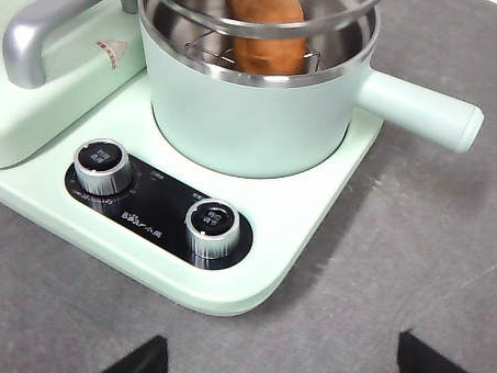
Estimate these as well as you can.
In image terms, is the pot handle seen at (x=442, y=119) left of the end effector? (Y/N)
N

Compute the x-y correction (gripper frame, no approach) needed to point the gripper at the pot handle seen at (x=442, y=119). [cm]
The in-plane displacement from the gripper axis to the pot handle seen at (x=442, y=119) amounts to 10.1 cm to the right and 2.5 cm up.

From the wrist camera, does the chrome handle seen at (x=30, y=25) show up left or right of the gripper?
Hmm, left.

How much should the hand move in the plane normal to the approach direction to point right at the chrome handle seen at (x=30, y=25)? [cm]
Shift 15.3 cm to the left and 8.0 cm up.

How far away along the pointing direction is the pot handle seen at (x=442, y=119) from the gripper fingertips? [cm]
About 21.4 cm, forward only.

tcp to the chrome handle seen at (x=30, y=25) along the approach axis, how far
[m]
About 0.223 m, forward only.

